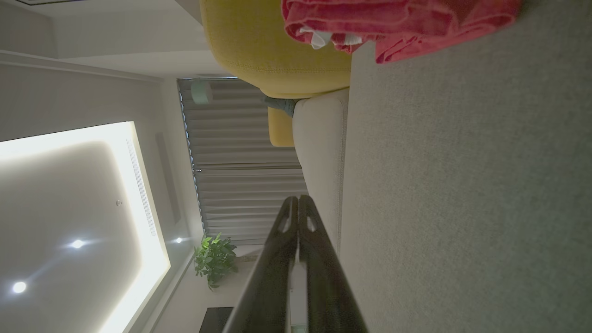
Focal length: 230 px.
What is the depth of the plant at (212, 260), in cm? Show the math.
Real size ~ 71.9 cm
Edge pixels: (196, 273), (232, 245)
Apparent size = sqrt((232 - 196)**2 + (273 - 245)**2) = 46 px
Depth = focal length * real size / apparent size = 230 * 71.9 / 46 = 359.5 cm
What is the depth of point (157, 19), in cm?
156.4
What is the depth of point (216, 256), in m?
3.572
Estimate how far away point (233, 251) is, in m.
3.783
